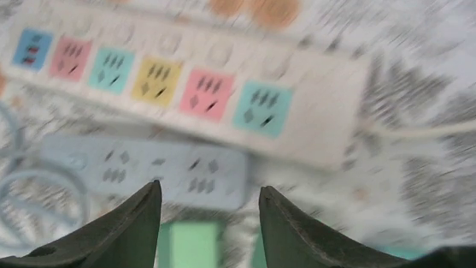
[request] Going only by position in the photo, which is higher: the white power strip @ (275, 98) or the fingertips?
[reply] the white power strip @ (275, 98)
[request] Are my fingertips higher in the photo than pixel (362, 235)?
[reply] yes
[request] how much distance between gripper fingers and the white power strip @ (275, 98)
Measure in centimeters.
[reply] 10.6 cm
